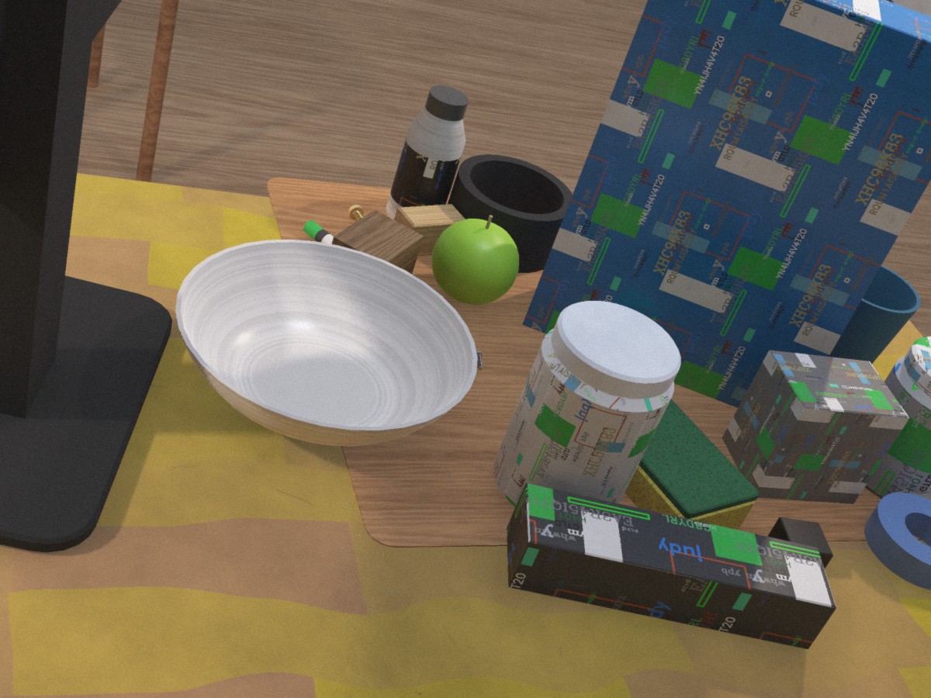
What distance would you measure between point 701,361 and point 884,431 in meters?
0.137

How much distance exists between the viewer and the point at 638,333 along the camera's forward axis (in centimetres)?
69.6

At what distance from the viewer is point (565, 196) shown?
0.962m

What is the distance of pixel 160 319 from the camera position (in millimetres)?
763

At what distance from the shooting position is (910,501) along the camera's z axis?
0.819m

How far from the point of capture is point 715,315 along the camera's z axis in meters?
0.848

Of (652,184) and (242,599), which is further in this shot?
(652,184)

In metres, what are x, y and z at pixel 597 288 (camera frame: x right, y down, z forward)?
(0.092, -0.042, 0.859)

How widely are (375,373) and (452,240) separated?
126 mm

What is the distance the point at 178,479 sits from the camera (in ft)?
2.212

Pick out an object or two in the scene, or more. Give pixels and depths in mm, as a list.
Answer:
- jar (589, 403): 667 mm
- box (813, 427): 773 mm

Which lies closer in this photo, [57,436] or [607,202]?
[57,436]

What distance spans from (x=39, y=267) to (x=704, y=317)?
1.468ft

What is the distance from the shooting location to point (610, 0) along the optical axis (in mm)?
3984

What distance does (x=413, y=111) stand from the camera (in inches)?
115.42

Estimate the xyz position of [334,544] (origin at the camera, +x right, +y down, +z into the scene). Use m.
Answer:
(-0.071, 0.106, 0.669)

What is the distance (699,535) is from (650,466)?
0.063 metres
